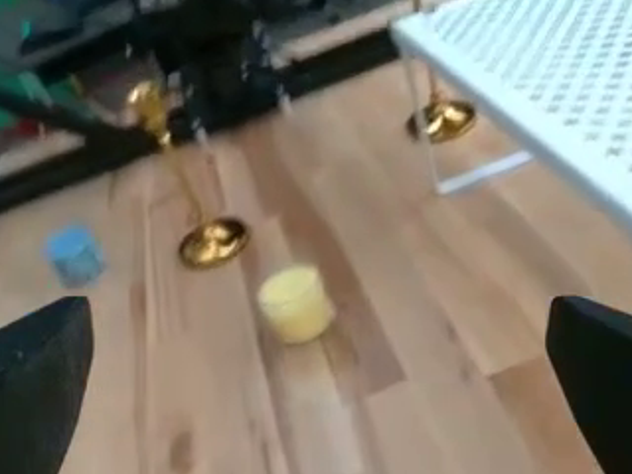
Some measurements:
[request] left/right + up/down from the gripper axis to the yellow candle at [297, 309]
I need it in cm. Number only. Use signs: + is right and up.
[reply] [0.8, -16.1]
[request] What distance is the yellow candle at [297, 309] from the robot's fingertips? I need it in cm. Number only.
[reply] 33.4
